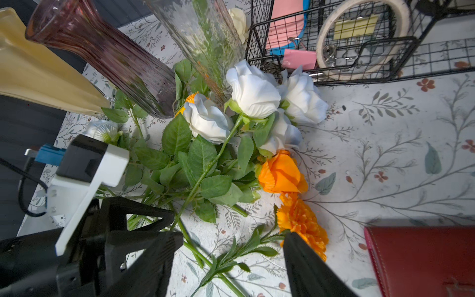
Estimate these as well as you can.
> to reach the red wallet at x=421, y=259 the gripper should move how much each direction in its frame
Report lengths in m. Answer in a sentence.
Seen from the gripper's frame, the fingertips reach the red wallet at x=421, y=259 by moving 0.18 m right, 0.07 m down and 0.03 m forward.
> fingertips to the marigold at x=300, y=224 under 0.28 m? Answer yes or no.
Yes
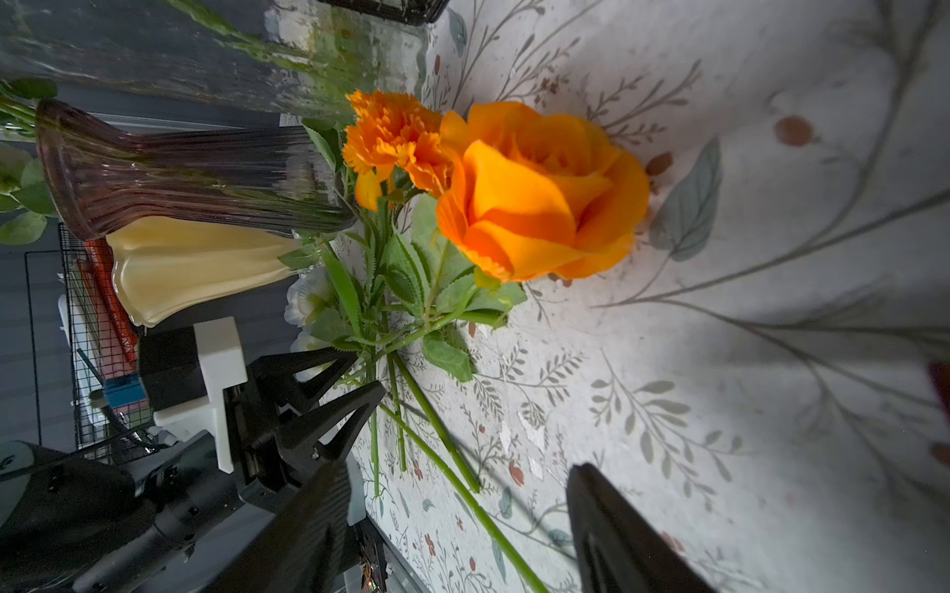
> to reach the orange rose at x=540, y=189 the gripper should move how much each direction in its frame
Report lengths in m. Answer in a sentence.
Seen from the gripper's frame, the fingertips reach the orange rose at x=540, y=189 by moving 0.02 m right, 0.07 m up and 0.03 m forward.
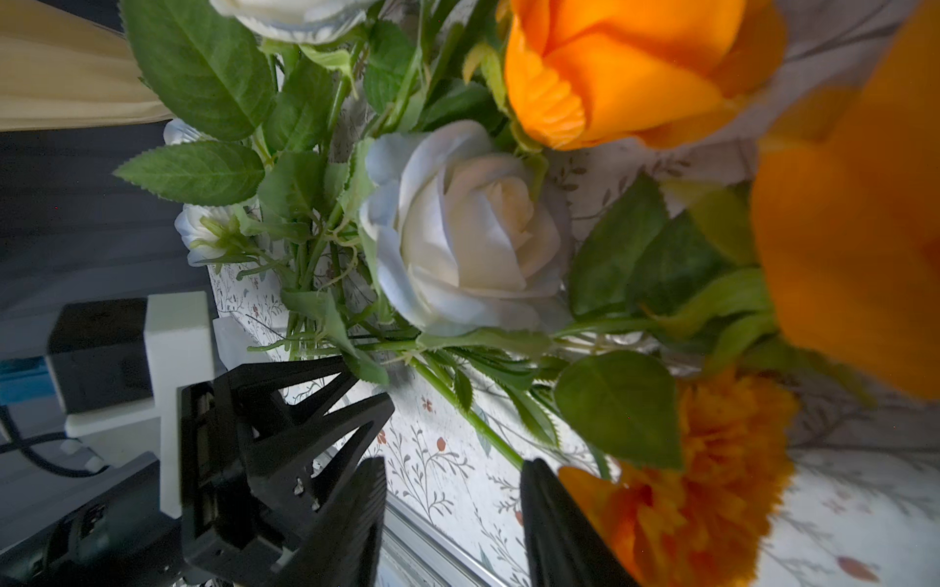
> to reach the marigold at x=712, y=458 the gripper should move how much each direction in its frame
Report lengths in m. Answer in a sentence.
Seen from the gripper's frame, the fingertips reach the marigold at x=712, y=458 by moving 0.07 m right, 0.01 m up and 0.00 m back.
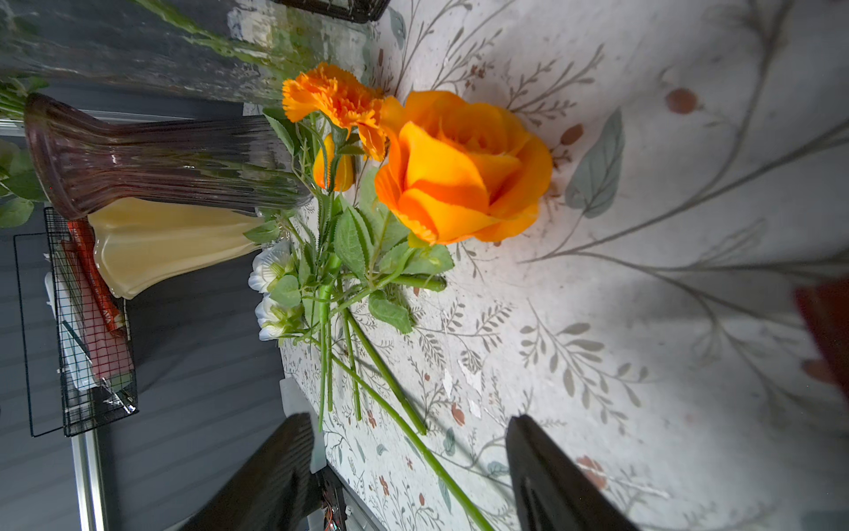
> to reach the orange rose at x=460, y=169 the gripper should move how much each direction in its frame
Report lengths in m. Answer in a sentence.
Seen from the gripper's frame, the fingertips reach the orange rose at x=460, y=169 by moving 0.01 m right, 0.07 m up and 0.04 m forward.
